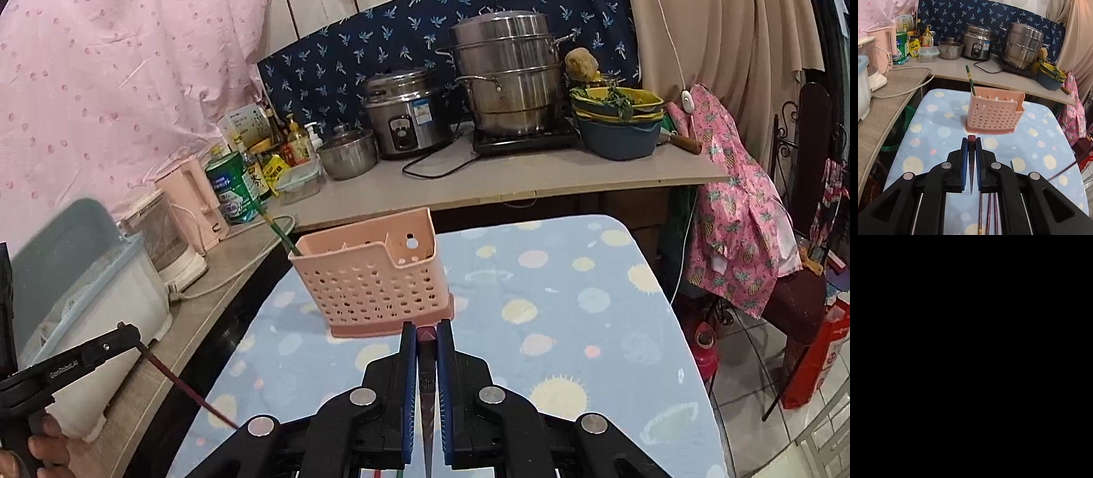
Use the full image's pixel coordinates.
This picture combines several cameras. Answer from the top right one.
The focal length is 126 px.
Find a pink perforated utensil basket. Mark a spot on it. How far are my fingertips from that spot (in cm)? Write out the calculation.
Where the fingertips would meet: at (971, 140), depth: about 13.1 cm
Pink perforated utensil basket: at (994, 115), depth: about 38.6 cm
Ahead = object depth - fingertip depth = 38.6 - 13.1 = 25.5 cm
Right of the fingertips: about 7.3 cm
Down from the fingertips: about -1.4 cm
Straight-line distance = sqrt(ahead^2 + right^2 + down^2) = sqrt(25.5^2 + 7.3^2 + (-1.4)^2) = 26.6 cm
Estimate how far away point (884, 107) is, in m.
0.356
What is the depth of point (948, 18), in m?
0.920
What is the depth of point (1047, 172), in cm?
32.7
